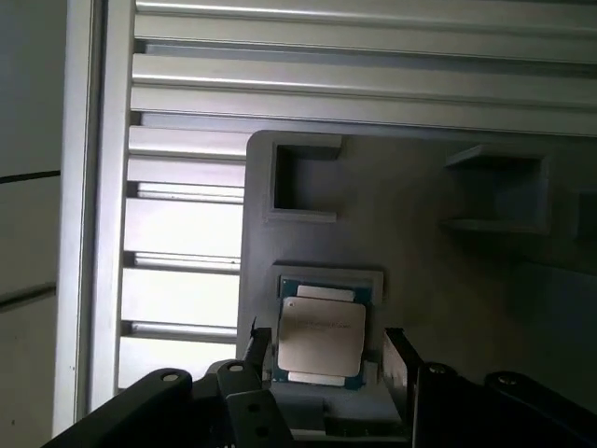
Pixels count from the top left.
Measure the spot at <384, 118> to the spot at <373, 125>, straight line. Report lengths in centimetres. Answer: Looks like 0.7 cm.
The spot at <8, 317> is how far from the camera, in centimetres? Answer: Somewhere near 104.7 cm.
what is distance between the spot at <475, 304> and the spot at <115, 402>
Report lengths in centimetres. Answer: About 17.9 cm, straight-line.
Which is at a greater distance from the camera, the spot at <373, 125> or the spot at <115, 402>? Answer: The farther one is the spot at <373, 125>.
How far back from the lens is the spot at <245, 160>, in centimetres? Answer: It's 20.6 cm away.
How much distance separates the camera from the spot at <229, 372>, in centimetres? Answer: 11.0 cm or so.
Kindly provide the distance between the spot at <245, 160> and the spot at <229, 372>. Report lengths in centimetres. Answer: It's about 12.6 cm.
